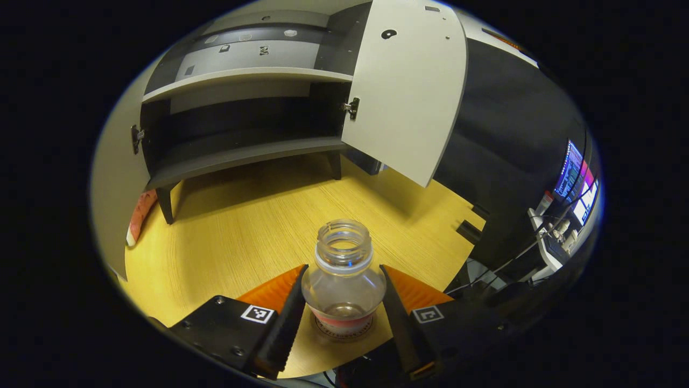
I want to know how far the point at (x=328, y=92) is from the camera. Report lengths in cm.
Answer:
38.9 centimetres
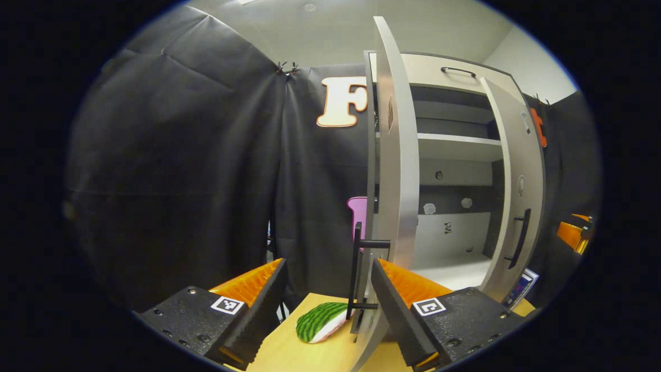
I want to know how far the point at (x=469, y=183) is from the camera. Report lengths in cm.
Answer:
53.7 centimetres
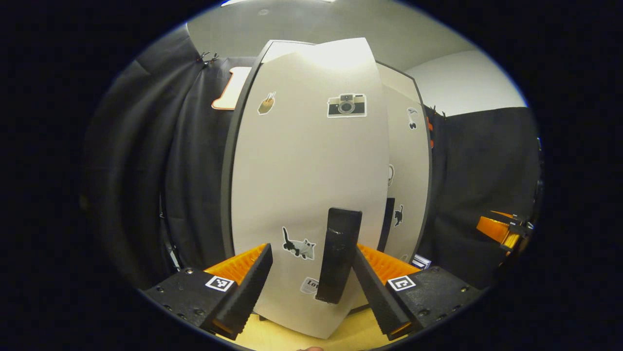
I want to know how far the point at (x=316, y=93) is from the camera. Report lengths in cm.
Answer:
18.2 centimetres
